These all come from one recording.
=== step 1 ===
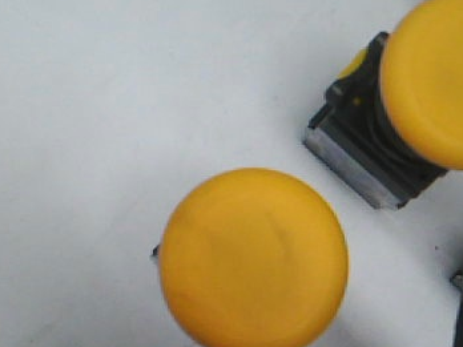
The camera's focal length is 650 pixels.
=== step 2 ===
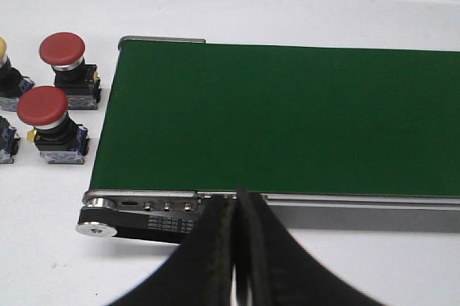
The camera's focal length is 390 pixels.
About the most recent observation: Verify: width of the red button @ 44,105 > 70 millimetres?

No.

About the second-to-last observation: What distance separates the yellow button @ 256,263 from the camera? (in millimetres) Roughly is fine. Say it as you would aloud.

One hundred twenty-eight millimetres.

